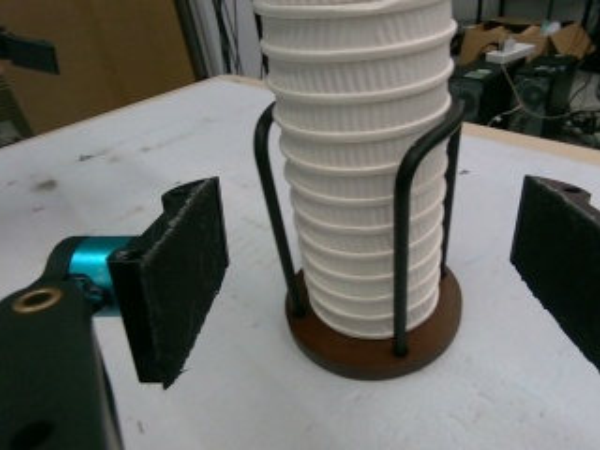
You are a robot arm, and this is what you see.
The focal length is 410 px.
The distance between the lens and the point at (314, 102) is 15.0cm.
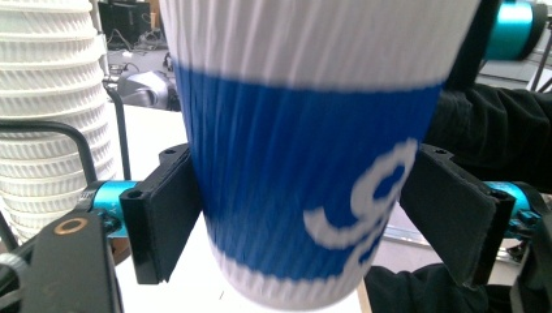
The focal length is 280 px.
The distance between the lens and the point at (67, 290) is 4.5cm.
